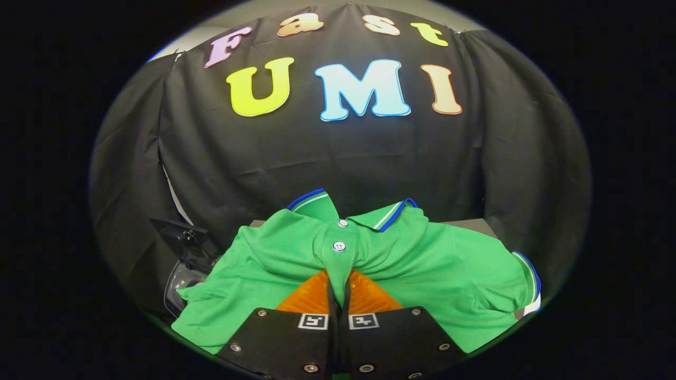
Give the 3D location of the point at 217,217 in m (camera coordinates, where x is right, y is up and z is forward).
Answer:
(-0.681, -0.128, 0.754)

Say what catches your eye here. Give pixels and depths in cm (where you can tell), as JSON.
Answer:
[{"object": "table", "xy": [469, 223]}, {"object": "green polo shirt", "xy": [370, 264], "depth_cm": 14.8}]

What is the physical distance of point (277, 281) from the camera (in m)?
0.139

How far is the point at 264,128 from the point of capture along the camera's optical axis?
2.049 ft

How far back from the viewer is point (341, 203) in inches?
31.54

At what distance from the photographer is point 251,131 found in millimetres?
620

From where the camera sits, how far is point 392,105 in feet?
1.844

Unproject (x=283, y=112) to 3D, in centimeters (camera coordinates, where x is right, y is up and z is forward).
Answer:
(-24.6, 40.2, 60.3)

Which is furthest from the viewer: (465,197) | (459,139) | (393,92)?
(465,197)

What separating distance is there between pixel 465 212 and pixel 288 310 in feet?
3.274

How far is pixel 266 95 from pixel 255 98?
0.165 ft

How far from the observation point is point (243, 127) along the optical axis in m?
0.607

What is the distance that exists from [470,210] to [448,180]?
277 millimetres

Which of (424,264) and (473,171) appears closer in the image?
(424,264)

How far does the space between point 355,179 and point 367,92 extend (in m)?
0.425

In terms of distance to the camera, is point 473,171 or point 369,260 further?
point 473,171

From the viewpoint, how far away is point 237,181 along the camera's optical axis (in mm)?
707

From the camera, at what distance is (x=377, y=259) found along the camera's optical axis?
0.150 m
